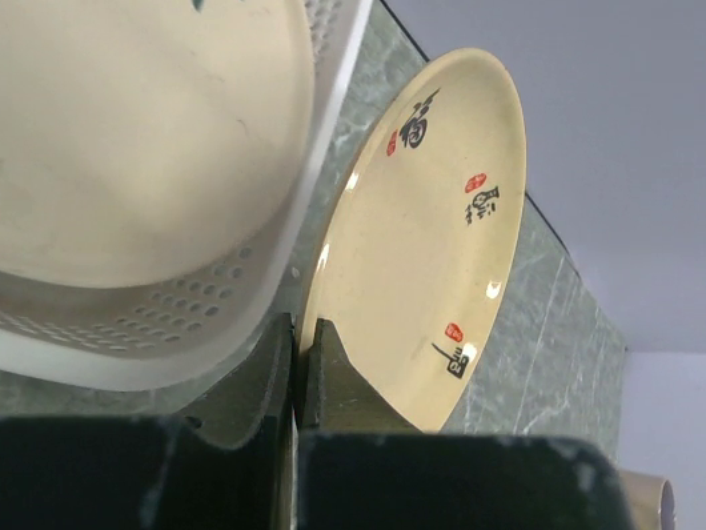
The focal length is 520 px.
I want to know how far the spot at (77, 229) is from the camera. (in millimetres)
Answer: 169
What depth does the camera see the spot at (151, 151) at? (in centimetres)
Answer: 19.1
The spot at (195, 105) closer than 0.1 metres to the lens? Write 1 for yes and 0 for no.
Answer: 0
